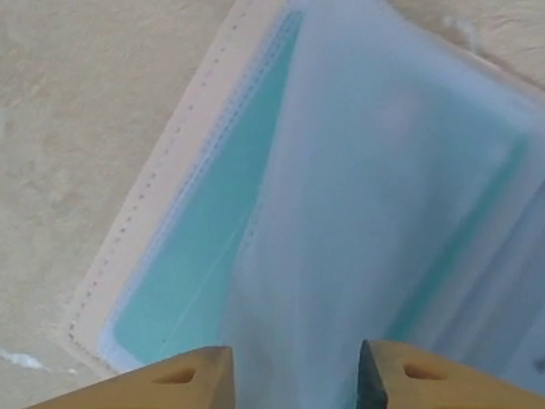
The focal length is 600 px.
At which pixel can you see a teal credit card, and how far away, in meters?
(186, 265), 0.146 meters

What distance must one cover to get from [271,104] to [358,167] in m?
0.026

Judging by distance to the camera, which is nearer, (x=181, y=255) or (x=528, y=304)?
(x=528, y=304)

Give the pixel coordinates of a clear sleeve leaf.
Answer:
(346, 236)

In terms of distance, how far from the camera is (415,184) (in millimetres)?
124

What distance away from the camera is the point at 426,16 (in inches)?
5.05

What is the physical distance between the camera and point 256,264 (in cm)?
13.4

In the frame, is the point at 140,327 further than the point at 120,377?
Yes

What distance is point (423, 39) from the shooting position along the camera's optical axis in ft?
0.416

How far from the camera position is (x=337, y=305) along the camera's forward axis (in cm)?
12.9

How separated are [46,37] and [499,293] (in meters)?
0.128

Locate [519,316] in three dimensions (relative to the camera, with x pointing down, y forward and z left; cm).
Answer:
(2.2, 12.1, -5.0)

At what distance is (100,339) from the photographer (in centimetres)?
15.3

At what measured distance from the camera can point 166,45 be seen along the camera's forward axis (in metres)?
0.148

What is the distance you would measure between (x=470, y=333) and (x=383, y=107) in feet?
0.163

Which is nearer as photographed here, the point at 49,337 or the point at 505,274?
the point at 505,274

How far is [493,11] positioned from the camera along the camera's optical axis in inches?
4.88

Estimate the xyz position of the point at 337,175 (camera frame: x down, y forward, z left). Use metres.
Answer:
(-0.006, 0.129, -0.014)
